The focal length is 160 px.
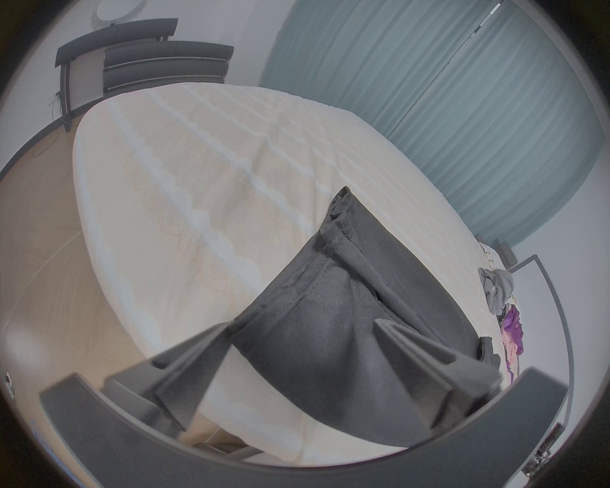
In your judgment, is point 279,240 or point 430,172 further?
point 430,172

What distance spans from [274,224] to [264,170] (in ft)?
0.249

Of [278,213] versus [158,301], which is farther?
[278,213]

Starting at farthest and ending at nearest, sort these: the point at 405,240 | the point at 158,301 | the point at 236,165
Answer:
the point at 405,240, the point at 236,165, the point at 158,301

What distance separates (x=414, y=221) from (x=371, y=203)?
14.1 centimetres

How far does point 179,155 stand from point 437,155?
5.642 ft

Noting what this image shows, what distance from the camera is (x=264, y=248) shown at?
128mm

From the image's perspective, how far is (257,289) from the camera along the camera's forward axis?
110 mm

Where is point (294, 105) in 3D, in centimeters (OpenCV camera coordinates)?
(-3.0, -42.4, 41.0)

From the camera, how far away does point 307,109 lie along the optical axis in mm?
438

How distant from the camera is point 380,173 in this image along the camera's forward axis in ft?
1.221

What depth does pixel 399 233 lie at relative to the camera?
251mm

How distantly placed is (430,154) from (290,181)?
5.250ft

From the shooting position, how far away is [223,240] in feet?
0.380

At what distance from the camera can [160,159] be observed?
12.1cm

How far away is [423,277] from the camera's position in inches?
7.85

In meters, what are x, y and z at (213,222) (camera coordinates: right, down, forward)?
(-0.071, -0.017, 0.118)

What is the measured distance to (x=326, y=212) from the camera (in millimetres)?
187

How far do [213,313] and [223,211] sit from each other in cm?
8.0

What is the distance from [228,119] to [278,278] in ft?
0.852

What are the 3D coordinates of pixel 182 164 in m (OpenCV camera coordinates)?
(-0.121, -0.080, 0.131)

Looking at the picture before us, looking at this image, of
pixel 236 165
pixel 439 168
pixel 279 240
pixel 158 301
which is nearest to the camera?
pixel 158 301

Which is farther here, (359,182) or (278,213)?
(359,182)
